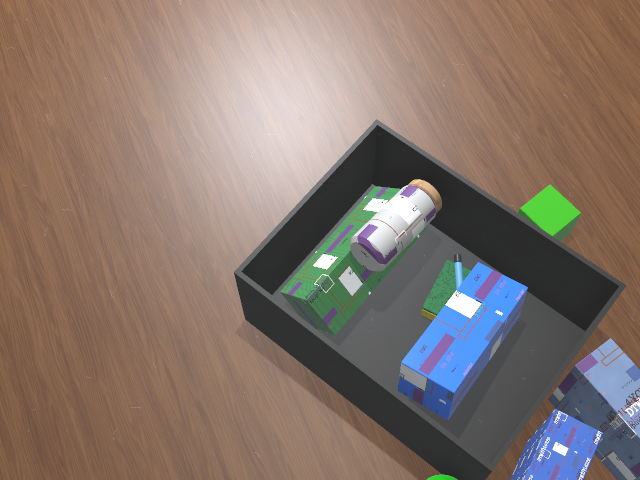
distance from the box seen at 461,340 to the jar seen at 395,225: 0.18 m
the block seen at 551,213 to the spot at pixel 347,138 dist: 0.34 m
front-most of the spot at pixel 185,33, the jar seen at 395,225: the jar seen at 395,225
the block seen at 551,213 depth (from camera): 1.29 m
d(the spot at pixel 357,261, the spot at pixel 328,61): 0.42 m
